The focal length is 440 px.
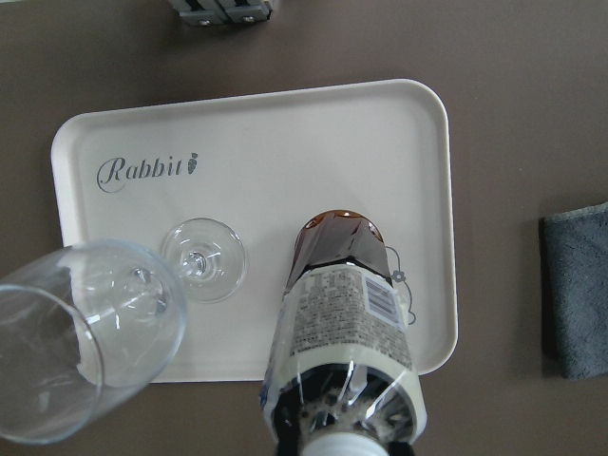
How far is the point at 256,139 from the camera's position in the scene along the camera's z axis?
1.133 ft

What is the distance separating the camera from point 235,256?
1.170 ft

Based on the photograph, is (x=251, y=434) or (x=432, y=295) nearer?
(x=432, y=295)

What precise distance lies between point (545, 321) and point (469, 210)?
10.4 centimetres

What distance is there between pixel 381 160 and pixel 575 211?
0.468 ft

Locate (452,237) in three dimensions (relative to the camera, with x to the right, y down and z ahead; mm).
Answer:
(111, 8, 332)

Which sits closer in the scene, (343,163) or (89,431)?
(343,163)

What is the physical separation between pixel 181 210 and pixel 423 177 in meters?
0.194

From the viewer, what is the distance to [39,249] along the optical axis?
1.239 ft

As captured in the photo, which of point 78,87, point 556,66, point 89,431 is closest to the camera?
point 556,66

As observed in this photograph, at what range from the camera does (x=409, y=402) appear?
144 millimetres

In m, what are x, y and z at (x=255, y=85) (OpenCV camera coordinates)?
(-0.039, -0.109, 0.341)

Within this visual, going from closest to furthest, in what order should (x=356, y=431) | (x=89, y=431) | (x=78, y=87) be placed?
(x=356, y=431) < (x=78, y=87) < (x=89, y=431)

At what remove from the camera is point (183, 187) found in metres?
0.357

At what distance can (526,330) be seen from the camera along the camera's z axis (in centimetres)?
33.8

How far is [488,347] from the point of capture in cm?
34.3

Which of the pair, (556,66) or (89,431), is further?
(89,431)

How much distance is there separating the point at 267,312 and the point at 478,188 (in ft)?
0.627

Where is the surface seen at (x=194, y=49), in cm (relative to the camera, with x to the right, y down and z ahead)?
(-8.7, -13.8, 34.4)

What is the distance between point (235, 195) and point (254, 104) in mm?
73

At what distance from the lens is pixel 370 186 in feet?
1.114

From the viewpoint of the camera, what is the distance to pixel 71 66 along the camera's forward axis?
357 mm

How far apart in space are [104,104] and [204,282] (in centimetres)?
16.6
